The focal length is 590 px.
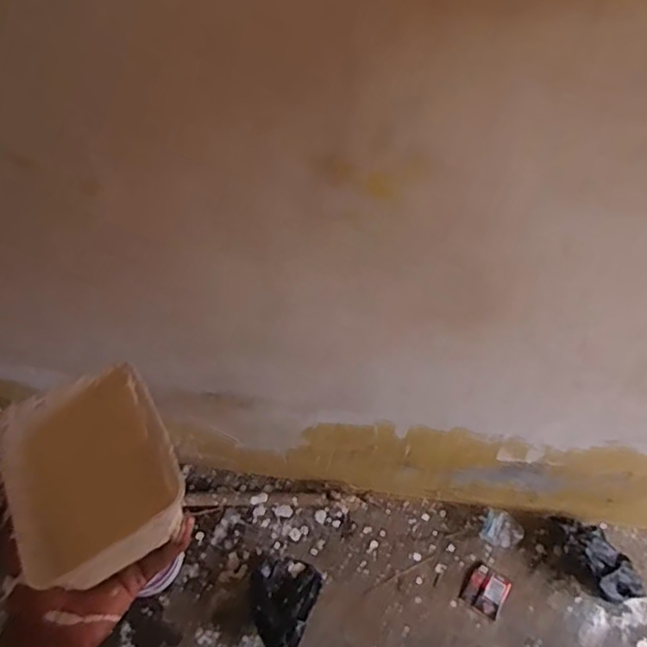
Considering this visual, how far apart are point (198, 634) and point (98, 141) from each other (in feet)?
3.741

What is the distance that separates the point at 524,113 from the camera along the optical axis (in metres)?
0.386

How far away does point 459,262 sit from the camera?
542 mm

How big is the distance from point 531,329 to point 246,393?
0.474m

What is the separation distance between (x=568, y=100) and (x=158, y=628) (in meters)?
1.330

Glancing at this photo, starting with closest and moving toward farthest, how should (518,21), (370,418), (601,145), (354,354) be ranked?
(518,21) < (601,145) < (354,354) < (370,418)

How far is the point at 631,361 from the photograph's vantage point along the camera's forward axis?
682mm

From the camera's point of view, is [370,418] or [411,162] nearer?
[411,162]

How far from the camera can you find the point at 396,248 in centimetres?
54.4

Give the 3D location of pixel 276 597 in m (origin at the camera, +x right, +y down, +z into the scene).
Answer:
(-0.104, 0.596, 1.333)

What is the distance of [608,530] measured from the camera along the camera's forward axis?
55.79 inches

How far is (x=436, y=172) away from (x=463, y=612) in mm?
1195

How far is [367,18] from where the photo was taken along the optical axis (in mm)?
341

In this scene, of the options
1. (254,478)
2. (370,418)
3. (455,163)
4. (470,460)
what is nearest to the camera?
(455,163)

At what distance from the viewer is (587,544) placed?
4.329ft

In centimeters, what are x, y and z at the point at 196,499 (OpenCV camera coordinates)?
(-30.2, 41.3, 142.2)

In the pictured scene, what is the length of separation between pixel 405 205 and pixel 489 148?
91mm

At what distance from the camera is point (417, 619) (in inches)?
52.85

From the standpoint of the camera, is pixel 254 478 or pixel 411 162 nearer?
pixel 411 162

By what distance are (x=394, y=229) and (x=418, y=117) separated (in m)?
0.131

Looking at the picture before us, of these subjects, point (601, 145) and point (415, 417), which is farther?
point (415, 417)

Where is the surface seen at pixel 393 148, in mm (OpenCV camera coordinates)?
(52, -130, 433)

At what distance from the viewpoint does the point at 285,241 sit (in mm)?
571
